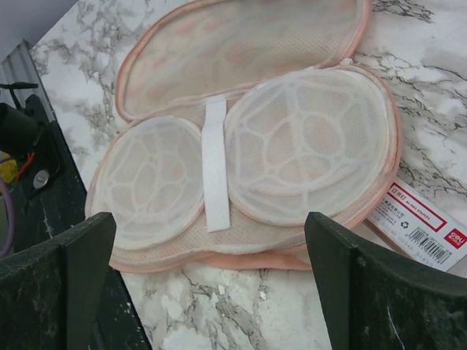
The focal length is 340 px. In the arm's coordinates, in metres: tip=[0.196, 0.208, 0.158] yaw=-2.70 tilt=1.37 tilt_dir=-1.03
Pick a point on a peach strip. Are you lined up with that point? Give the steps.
Peach strip: at (281, 260)
Going straight down, the gripper lands at: (294, 272)
Gap right in the image: about -0.007 m
Gap up in the image: about 0.010 m
Image right, in the arm's axes = (cos(yaw), sin(yaw)) = (cos(-2.70), sin(-2.70)) = (-0.904, -0.427)
Image up, in the arm's axes = (-sin(yaw), cos(yaw)) = (0.427, -0.904)
Move = gap right * image right + gap up * image up = -0.007 * (-0.904, -0.427) + 0.010 * (0.427, -0.904) = (0.011, -0.006) m
New position = tip + move = (0.196, 0.208) + (0.011, -0.006) = (0.207, 0.202) m
Distance to move = sqrt(0.011^2 + (-0.006)^2) = 0.013 m
Lined up (within 0.02 m)? 0.013 < 0.02, so yes
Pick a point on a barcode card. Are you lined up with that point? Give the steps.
Barcode card: at (422, 221)
Going straight down, the gripper lands at: (294, 272)
Gap right in the image: about 0.094 m
Gap up in the image: about 0.023 m
Image right, in the arm's axes = (cos(yaw), sin(yaw)) = (cos(-2.70), sin(-2.70)) = (-0.904, -0.427)
Image up, in the arm's axes = (-sin(yaw), cos(yaw)) = (0.427, -0.904)
Move = gap right * image right + gap up * image up = 0.094 * (-0.904, -0.427) + 0.023 * (0.427, -0.904) = (-0.075, -0.061) m
New position = tip + move = (0.196, 0.208) + (-0.075, -0.061) = (0.121, 0.147) m
Distance to move = sqrt((-0.075)^2 + (-0.061)^2) = 0.097 m
Lined up (within 0.02 m)? 0.097 >= 0.02, so no
